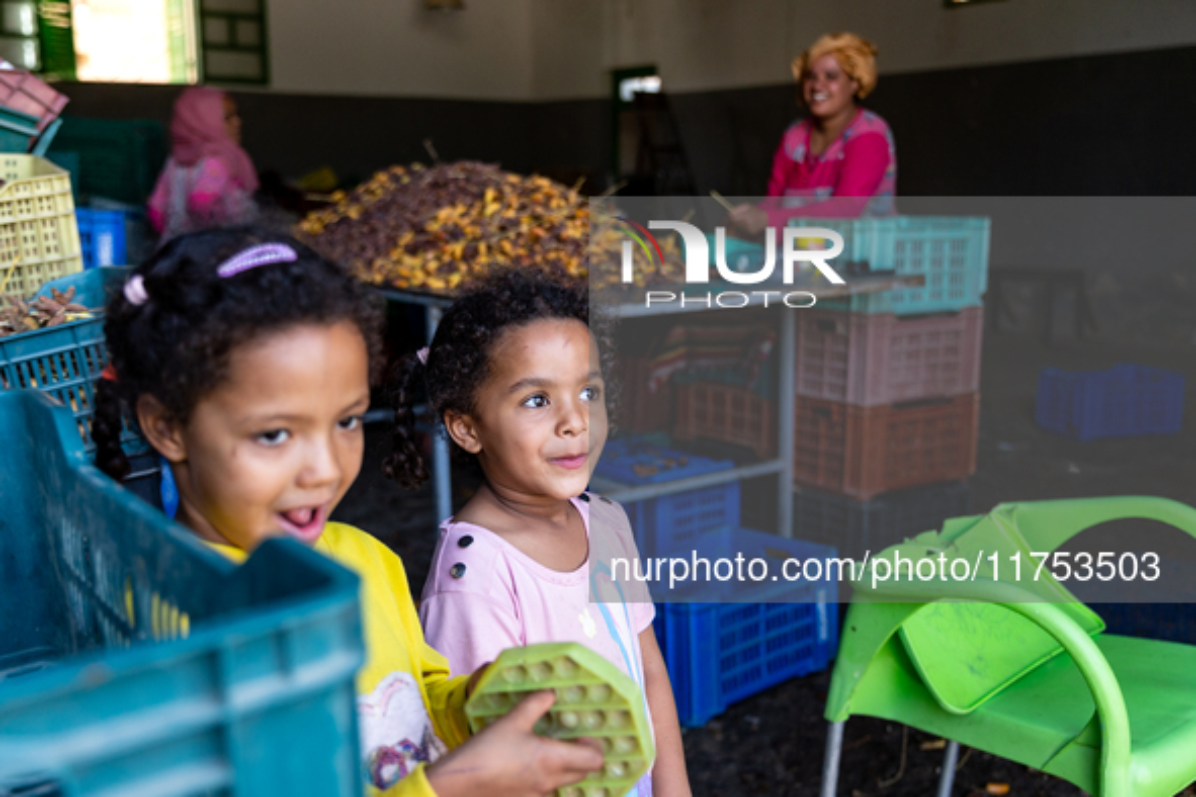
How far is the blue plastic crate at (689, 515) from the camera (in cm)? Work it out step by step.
Edges: (632, 532), (740, 508)
Real size ≈ 30.5 cm
Apparent size = √((740 − 632)² + (532 − 508)²) = 111 px
Focal length ≈ 990 px
Distance = focal length × real size ÷ apparent size = 990 × 30.5 ÷ 111 = 272.0 cm
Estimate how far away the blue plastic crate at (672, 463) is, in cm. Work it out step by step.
Edges: (596, 477), (723, 460)
Real size ≈ 36.1 cm
Apparent size = √((723 − 596)² + (477 − 460)²) = 128 px
Distance = focal length × real size ÷ apparent size = 990 × 36.1 ÷ 128 = 279.2 cm
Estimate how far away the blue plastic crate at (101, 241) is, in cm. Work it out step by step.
Edges: (87, 207), (87, 268)
Real size ≈ 18.6 cm
Apparent size = 268 − 207 = 61 px
Distance = focal length × real size ÷ apparent size = 990 × 18.6 ÷ 61 = 301.9 cm
